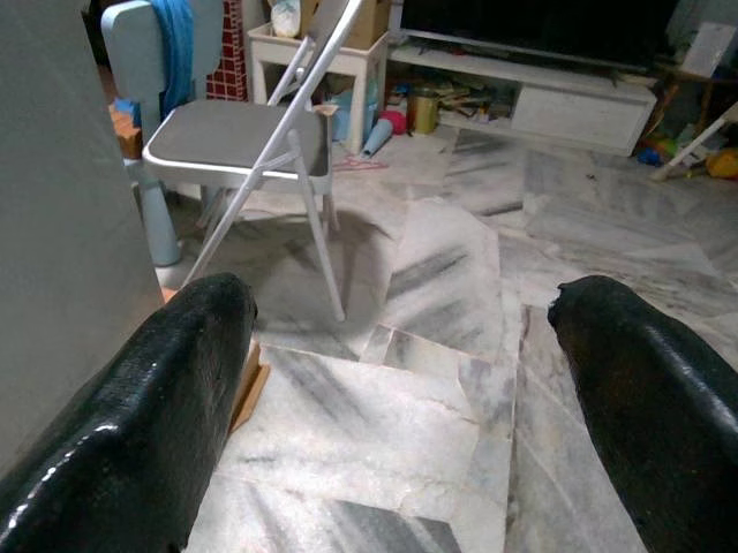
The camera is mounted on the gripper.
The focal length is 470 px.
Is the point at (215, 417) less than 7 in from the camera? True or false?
True.
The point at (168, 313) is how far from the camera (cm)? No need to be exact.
8 cm.
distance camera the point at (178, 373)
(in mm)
64 mm.
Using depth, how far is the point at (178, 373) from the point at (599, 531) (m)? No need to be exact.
1.01 m.
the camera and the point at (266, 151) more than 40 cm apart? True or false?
True.
